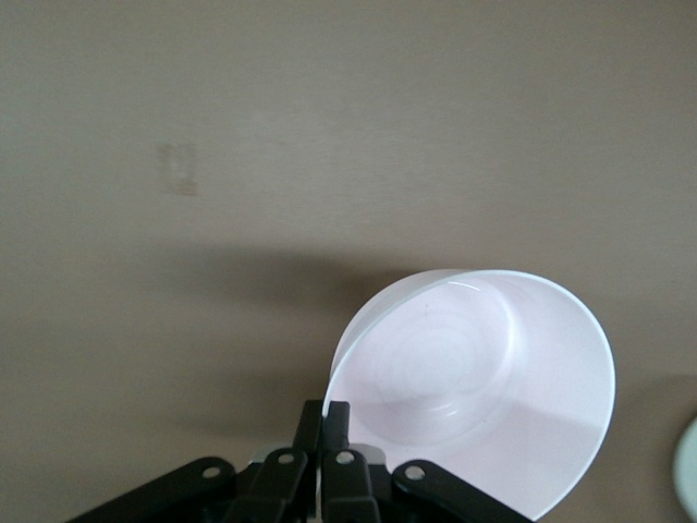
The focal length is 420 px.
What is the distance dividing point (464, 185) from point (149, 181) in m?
0.176

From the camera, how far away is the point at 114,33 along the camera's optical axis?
222 millimetres

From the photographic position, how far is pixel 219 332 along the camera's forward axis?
0.815 ft

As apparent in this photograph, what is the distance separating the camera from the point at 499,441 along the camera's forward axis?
7.66 inches

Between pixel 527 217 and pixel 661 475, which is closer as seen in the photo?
pixel 527 217

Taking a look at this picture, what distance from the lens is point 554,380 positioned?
0.606 feet

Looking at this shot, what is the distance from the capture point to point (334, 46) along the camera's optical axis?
0.735 ft

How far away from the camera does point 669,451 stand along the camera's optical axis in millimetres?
264

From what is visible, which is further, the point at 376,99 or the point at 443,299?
the point at 376,99

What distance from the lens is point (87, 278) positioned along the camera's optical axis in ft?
0.795

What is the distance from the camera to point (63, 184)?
0.234 meters

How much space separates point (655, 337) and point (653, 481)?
0.096m

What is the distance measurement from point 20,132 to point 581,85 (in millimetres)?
308

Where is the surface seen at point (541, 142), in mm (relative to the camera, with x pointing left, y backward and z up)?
(-105, -233, 69)

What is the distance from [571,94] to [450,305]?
137 millimetres

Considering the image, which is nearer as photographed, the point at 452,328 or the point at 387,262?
the point at 452,328

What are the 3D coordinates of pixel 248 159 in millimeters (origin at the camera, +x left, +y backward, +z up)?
(57, -233, 59)
